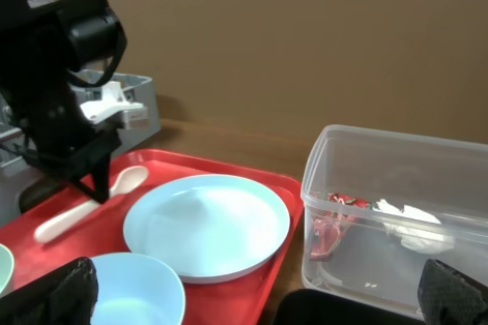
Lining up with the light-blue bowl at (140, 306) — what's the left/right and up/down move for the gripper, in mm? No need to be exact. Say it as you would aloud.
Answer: Left by one hundred one millimetres, down by one hundred sixty-seven millimetres.
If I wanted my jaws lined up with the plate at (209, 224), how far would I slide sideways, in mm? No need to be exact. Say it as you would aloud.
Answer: Left by fifty-nine millimetres.
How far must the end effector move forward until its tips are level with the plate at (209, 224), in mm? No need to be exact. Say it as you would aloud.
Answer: Two hundred fifty-three millimetres.
